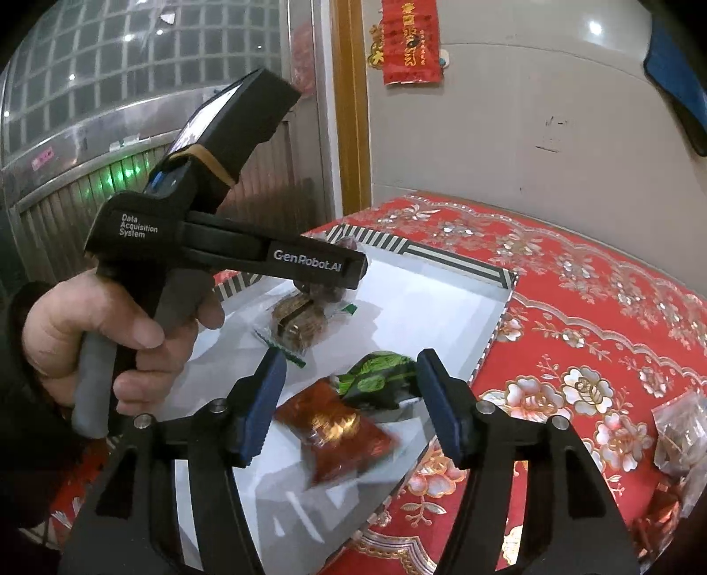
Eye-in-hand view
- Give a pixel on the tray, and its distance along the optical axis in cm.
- (442, 292), 26.6 centimeters
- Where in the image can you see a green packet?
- (380, 376)
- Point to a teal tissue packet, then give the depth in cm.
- I don't see a teal tissue packet.
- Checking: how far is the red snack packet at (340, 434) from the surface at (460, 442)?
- Around 7.6 centimeters.
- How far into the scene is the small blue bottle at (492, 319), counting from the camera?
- This image doesn't seem to have a small blue bottle in it.
